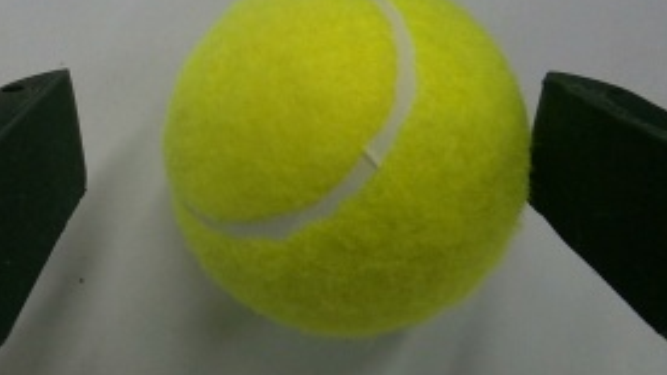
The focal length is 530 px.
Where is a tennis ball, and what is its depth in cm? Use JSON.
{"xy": [346, 148], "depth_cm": 7.0}
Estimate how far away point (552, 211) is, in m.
0.088
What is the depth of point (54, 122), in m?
0.085
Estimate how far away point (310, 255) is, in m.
0.074
